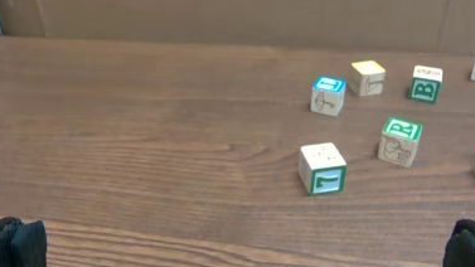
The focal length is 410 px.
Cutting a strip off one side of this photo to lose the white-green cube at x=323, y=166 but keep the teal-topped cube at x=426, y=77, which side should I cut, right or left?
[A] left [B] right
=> [A] left
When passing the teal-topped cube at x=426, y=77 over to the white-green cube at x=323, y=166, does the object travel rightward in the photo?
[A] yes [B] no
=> [B] no
